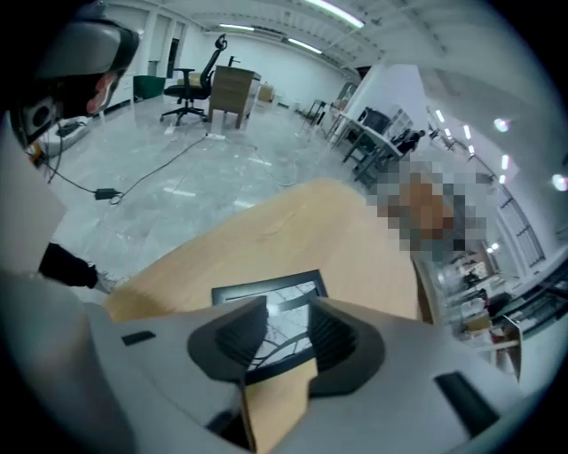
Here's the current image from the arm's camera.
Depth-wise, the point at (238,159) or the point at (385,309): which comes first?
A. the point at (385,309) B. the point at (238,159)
A.
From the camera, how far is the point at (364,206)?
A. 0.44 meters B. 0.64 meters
A.
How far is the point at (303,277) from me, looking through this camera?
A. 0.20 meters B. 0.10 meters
A.
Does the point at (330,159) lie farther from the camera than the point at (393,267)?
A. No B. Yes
B.
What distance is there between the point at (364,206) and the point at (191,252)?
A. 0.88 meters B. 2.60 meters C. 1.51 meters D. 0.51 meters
D.
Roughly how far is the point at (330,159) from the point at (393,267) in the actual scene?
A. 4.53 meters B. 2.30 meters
B.
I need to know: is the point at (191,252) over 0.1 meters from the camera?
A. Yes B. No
A.
